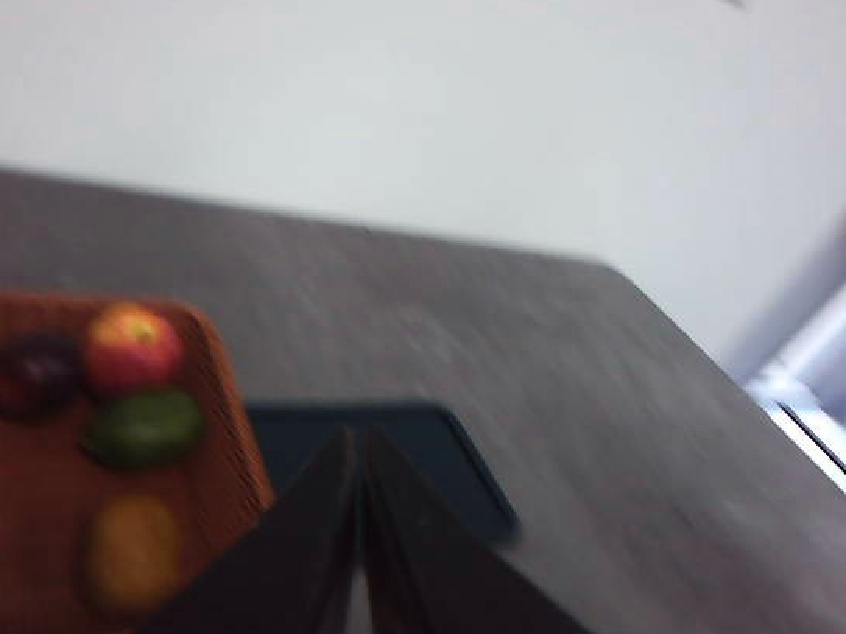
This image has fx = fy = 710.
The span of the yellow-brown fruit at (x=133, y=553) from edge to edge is six centimetres.
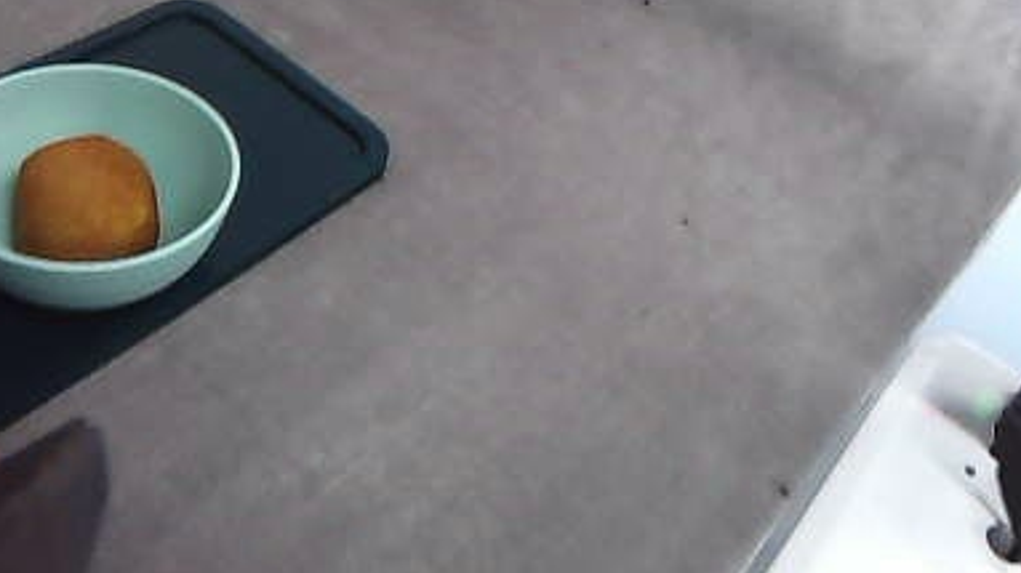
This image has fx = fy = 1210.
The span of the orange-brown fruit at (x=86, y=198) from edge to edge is six centimetres.
